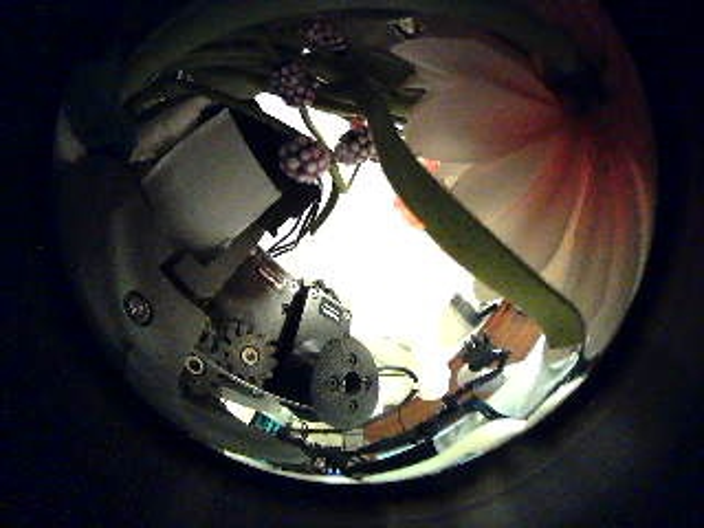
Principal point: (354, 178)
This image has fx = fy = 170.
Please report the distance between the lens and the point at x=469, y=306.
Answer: 0.966m
